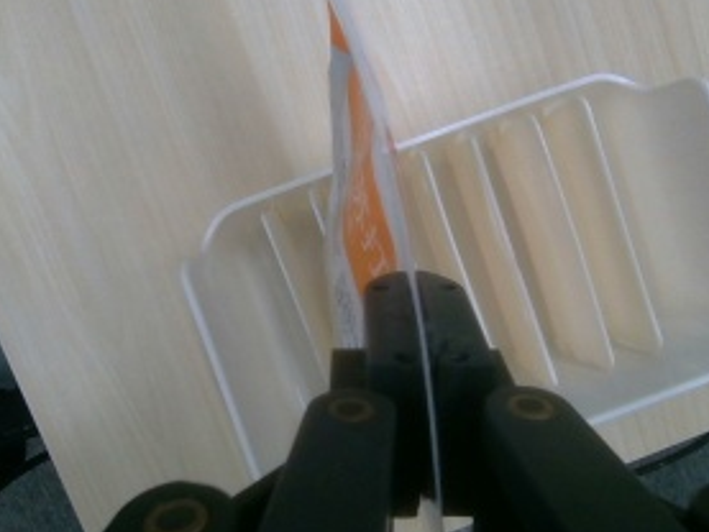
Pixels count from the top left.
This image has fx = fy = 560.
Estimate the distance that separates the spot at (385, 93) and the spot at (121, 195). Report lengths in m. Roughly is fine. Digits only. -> 0.16
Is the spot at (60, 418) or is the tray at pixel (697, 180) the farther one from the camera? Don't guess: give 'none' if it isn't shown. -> spot at (60, 418)
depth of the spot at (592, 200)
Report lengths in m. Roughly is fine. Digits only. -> 0.29
